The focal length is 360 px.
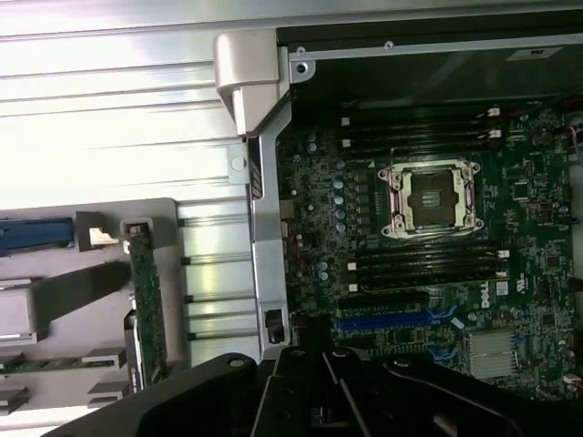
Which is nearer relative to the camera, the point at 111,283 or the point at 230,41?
the point at 230,41

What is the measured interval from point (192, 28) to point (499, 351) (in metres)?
0.45

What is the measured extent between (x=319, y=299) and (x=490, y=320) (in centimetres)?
17.5

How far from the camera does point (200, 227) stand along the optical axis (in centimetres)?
36.9

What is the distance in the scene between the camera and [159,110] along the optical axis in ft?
1.20

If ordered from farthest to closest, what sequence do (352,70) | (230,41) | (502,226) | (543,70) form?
1. (502,226)
2. (543,70)
3. (352,70)
4. (230,41)

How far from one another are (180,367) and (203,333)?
3.9cm

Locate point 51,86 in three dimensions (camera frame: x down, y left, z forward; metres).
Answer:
(-0.140, 0.245, 0.363)

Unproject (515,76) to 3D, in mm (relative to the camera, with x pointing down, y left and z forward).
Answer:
(-118, -180, 285)

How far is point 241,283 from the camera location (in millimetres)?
372

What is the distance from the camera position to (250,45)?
19.9 cm

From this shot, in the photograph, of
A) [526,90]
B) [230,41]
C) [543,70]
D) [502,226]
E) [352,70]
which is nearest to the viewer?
[230,41]

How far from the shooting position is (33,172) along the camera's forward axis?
367 mm

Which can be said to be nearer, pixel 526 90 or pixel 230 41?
pixel 230 41

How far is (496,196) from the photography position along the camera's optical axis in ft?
1.16

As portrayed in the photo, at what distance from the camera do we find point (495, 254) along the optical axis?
351mm

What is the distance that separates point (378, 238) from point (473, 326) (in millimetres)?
132

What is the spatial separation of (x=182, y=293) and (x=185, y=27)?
27.1cm

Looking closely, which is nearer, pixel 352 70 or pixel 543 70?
pixel 352 70

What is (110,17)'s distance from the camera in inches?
14.17

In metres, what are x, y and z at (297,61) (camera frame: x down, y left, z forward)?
(-0.092, -0.004, 0.202)

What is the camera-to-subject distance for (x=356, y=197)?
35.2 cm

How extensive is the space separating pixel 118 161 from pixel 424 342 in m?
0.36
